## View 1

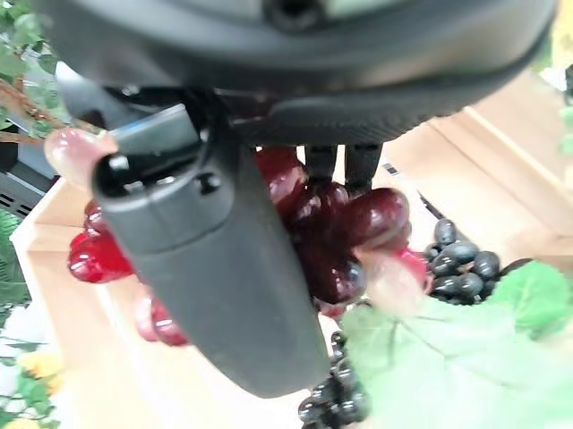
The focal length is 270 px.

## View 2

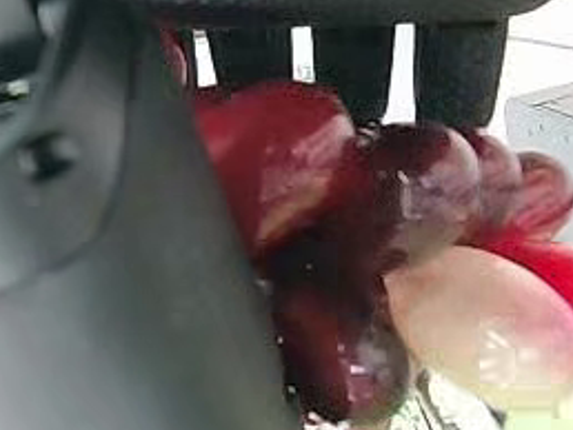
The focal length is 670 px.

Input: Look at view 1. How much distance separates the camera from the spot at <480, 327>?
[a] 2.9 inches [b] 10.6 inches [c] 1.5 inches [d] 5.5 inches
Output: d
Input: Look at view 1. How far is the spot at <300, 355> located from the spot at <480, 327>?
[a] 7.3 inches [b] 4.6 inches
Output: b
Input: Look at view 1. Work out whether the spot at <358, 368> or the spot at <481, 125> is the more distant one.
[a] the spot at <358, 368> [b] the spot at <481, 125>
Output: b
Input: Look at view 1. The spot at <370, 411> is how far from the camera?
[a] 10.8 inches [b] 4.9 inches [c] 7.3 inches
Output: c
